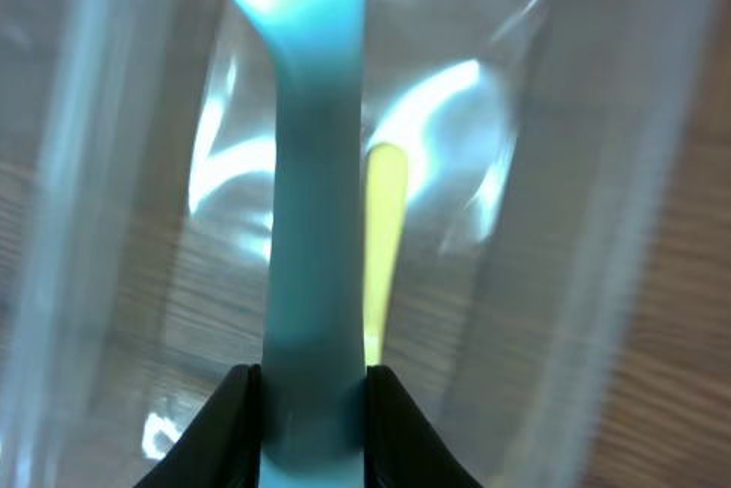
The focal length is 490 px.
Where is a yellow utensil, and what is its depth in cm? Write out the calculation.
Position in the image: (387, 179)
Edges: (382, 348), (387, 144)
Span in the image = sqrt((387 - 382)^2 + (348 - 144)^2) = 204 px
Actual span: about 10.8 cm
Depth = focal length * actual span / span in the image = 490 * 10.8 / 204 = 25.9 cm
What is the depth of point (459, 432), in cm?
26.5
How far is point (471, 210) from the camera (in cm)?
25.5
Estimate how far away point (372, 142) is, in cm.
25.6
